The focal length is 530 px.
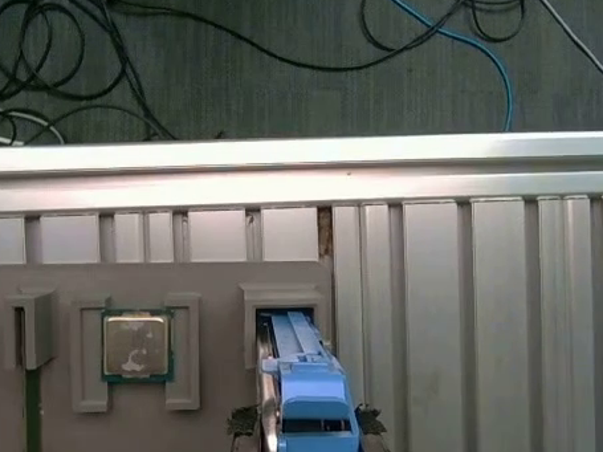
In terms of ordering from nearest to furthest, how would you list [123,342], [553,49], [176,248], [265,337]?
[265,337], [123,342], [176,248], [553,49]

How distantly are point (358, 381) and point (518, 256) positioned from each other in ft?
0.383

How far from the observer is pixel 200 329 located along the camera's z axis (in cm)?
27.6

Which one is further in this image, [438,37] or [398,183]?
[438,37]

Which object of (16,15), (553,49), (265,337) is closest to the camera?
(265,337)

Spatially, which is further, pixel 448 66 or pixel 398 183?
pixel 448 66

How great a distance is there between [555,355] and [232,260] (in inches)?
7.68

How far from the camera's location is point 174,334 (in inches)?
10.53

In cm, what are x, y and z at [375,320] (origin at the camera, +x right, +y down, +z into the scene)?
(4.2, 5.3, 29.7)

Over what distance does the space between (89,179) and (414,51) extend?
1019 mm

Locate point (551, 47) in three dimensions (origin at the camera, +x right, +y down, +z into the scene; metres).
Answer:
(0.561, -0.400, 1.198)

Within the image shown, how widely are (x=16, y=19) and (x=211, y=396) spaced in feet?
3.646

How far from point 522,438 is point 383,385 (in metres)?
0.088

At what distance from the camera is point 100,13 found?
109.6 centimetres

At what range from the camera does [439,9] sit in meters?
1.171

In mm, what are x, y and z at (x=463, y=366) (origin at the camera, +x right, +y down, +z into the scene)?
(92, 80, 302)

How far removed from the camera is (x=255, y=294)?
25.5 cm

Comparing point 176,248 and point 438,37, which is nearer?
point 176,248

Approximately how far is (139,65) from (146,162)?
91.3cm

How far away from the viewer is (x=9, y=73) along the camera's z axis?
3.535 feet

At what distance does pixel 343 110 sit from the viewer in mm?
1145

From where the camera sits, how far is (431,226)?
301mm

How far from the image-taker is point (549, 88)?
1.198m
